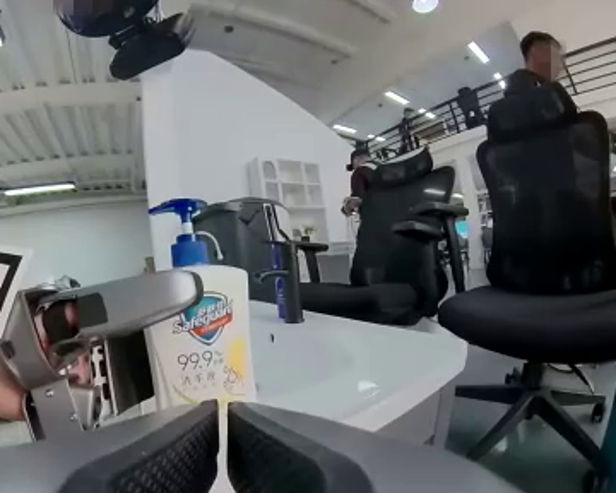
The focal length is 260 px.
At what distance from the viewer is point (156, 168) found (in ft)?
5.73

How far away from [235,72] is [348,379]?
13.372ft

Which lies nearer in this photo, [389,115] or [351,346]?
[351,346]

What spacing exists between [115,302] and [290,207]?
127.70 inches

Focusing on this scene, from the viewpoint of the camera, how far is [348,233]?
396.3 centimetres

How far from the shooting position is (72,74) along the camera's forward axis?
150.3 cm

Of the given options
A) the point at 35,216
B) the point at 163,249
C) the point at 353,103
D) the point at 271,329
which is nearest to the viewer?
the point at 271,329

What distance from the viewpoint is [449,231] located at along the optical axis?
0.87 metres

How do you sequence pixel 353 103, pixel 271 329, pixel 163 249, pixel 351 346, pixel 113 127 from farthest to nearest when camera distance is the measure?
pixel 353 103
pixel 113 127
pixel 163 249
pixel 271 329
pixel 351 346

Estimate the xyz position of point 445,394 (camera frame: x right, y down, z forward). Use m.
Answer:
(0.204, 0.197, 0.328)

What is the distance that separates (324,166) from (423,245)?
325.6cm

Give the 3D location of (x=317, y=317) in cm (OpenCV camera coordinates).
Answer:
(2.6, 16.8, 61.2)

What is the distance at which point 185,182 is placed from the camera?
2.54 metres

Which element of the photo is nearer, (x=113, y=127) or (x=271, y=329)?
(x=271, y=329)

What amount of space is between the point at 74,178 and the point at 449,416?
4.99 metres

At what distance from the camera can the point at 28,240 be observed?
280.0cm

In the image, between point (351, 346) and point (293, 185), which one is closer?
point (351, 346)

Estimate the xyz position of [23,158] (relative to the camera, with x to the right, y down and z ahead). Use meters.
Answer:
(-3.877, -1.441, 2.138)

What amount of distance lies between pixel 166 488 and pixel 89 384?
0.12m

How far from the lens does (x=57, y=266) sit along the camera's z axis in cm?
311.3

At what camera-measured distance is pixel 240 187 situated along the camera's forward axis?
118.87 inches

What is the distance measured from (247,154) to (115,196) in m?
2.91

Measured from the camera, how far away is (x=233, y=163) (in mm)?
2995
